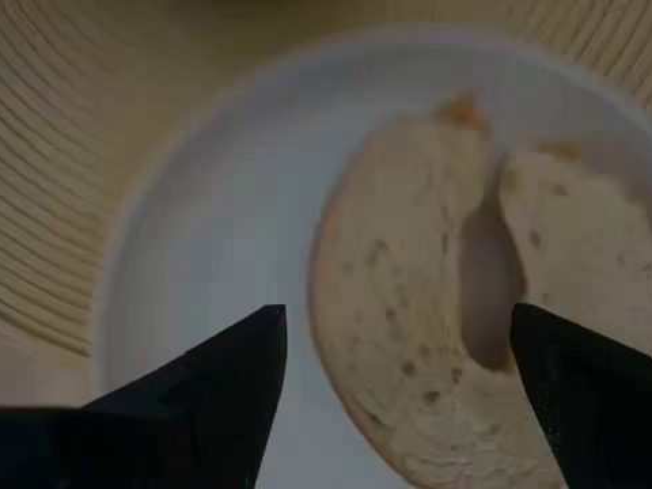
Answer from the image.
| point (531,220) / point (179,198) distance (millimetres) | 113 |
| Euclidean distance point (281,371) to point (11,246) (millimetres) | 123 |
| camera range to point (11,246) (millimetres) | 165 |
| point (563,49) z distance from camera (millimetres) | 138 |
| camera-to-point (141,328) distance (millimetres) | 153 |
| point (11,391) or point (281,371) farther away | point (11,391) |
